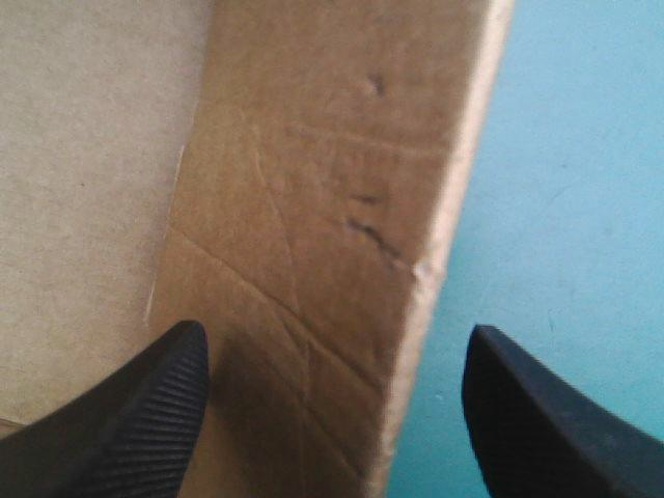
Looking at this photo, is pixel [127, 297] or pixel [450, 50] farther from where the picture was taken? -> pixel [127, 297]
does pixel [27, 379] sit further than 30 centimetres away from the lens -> nope
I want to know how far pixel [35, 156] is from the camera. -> 17.3 centimetres
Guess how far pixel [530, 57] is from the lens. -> 16.9 centimetres
